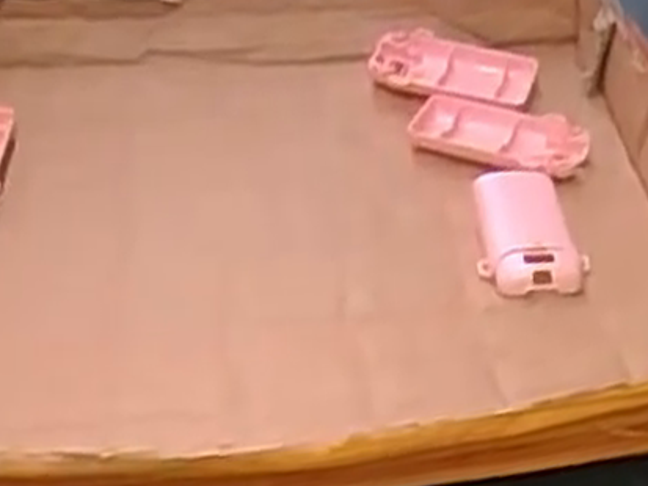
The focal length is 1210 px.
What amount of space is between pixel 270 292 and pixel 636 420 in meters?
0.203

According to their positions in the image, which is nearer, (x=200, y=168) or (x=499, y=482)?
(x=499, y=482)

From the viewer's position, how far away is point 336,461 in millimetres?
425

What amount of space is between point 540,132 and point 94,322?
25.5cm

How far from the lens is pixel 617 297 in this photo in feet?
1.837

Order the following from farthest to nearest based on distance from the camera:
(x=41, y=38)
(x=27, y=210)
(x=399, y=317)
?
(x=41, y=38) → (x=27, y=210) → (x=399, y=317)

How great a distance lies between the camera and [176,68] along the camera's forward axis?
70.7cm

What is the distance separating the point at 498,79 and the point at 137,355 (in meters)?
0.259

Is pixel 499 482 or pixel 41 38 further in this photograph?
pixel 41 38

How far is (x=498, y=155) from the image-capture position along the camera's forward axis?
63.4 cm

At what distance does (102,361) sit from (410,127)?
0.208m

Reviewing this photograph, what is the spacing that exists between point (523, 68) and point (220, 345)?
0.250m

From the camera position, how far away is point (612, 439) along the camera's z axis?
1.466ft

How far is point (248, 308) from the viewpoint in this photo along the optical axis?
578 mm

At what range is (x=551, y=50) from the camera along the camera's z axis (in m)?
0.717

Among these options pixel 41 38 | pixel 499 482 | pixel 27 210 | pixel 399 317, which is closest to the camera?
pixel 499 482

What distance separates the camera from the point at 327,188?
630 mm

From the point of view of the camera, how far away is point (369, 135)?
660 millimetres

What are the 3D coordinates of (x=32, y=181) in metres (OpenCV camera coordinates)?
(-0.151, -0.032, 0.633)

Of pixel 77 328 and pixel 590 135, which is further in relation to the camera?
pixel 590 135

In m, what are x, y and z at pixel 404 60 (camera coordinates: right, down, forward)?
(0.046, -0.106, 0.699)

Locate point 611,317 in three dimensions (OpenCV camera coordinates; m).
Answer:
(0.132, 0.034, 0.555)

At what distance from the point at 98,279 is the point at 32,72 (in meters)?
0.159
